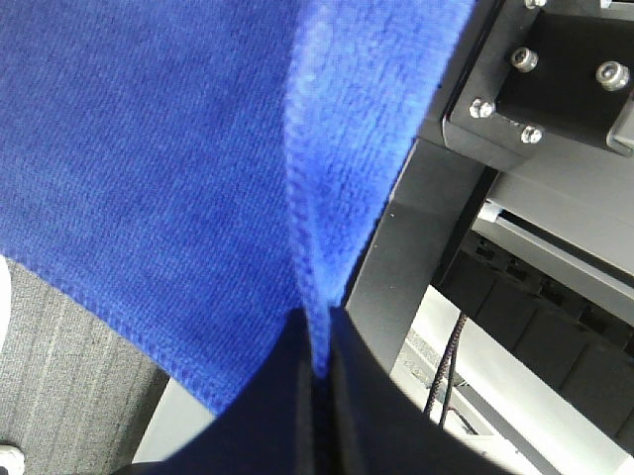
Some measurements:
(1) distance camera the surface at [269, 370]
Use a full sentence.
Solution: The distance from the camera to the surface at [269, 370] is 0.087 metres.
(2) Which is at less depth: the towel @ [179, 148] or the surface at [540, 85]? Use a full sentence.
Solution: The towel @ [179, 148] and the surface at [540, 85] differ in depth, and the closer of them is the towel @ [179, 148].
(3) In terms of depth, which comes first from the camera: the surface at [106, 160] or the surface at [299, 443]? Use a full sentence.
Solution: Between the surface at [106, 160] and the surface at [299, 443], the lens is nearest to the surface at [299, 443].
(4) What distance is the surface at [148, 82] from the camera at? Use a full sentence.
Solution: The distance from the camera to the surface at [148, 82] is 0.168 metres.
